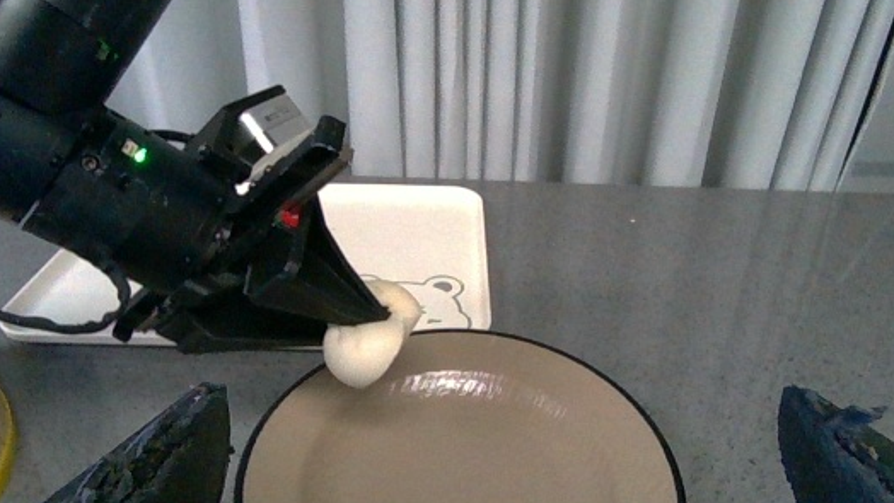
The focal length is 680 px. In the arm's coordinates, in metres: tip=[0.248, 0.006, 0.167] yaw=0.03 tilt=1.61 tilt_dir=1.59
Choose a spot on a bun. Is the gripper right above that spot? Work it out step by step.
Bun: at (362, 348)
Going straight down, the gripper lands: below the picture
Offset right in the picture ≈ -0.048 m
Offset up in the picture ≈ 0.207 m
Picture right, in the arm's axes = (cos(yaw), sin(yaw)) = (cos(0.03), sin(0.03)) = (1.000, 0.030)
Picture up, in the arm's axes = (-sin(yaw), cos(yaw)) = (-0.030, 1.000)
Move = offset right × picture right + offset up × picture up = -0.048 × (1.000, 0.030) + 0.207 × (-0.030, 1.000) = (-0.054, 0.206) m
Goal = tip + move = (0.248, 0.006) + (-0.054, 0.206) = (0.194, 0.212) m
Distance to move = √((-0.054)² + 0.206²) = 0.213 m
Lined up (within 0.02 m)? 0.213 ≥ 0.02, so no
